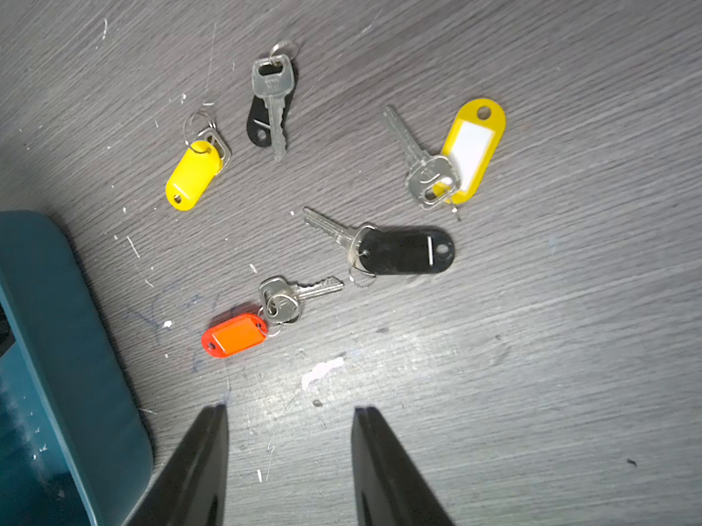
For the fingers to line up with the yellow tag @ (199, 167), the hand should shift 0.07 metres left.
For the fingers to line up with the silver key @ (273, 70), the hand should shift 0.02 metres left.
Projected onto the approach axis, the distance from the fingertips to the silver key @ (273, 70) comes to 0.16 metres.
In the gripper's own frame, the silver key @ (273, 70)'s up/down displacement from the approach line is 0.06 metres up.
